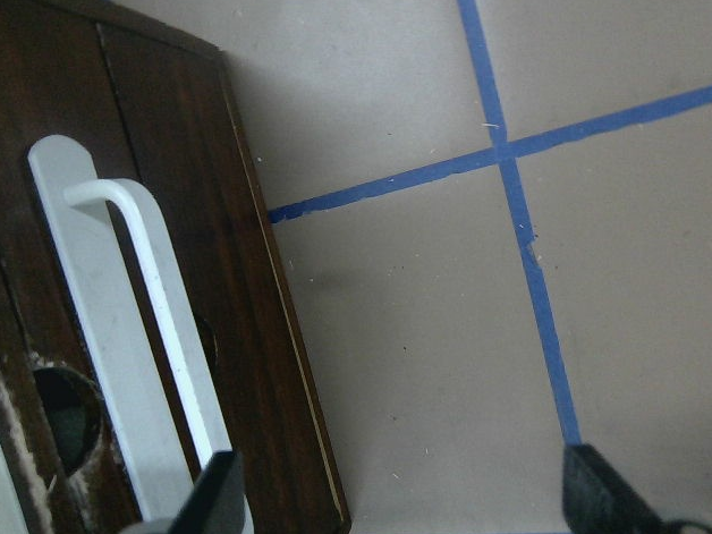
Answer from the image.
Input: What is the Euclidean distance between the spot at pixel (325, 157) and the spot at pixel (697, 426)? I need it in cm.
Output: Going straight from the spot at pixel (325, 157) to the spot at pixel (697, 426) covers 27.2 centimeters.
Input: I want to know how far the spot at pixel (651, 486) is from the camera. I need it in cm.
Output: From the look of it, the spot at pixel (651, 486) is 31.0 centimeters from the camera.
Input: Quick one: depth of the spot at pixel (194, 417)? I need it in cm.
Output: The depth of the spot at pixel (194, 417) is 20.2 centimeters.
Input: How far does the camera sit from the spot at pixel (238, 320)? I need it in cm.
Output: From the look of it, the spot at pixel (238, 320) is 30.1 centimeters from the camera.
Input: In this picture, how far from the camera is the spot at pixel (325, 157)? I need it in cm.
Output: The estimated depth of the spot at pixel (325, 157) from the camera is 34.2 centimeters.
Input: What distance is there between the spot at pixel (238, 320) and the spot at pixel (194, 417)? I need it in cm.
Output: The spot at pixel (194, 417) lies at a distance from the spot at pixel (238, 320) of about 10.2 centimeters.
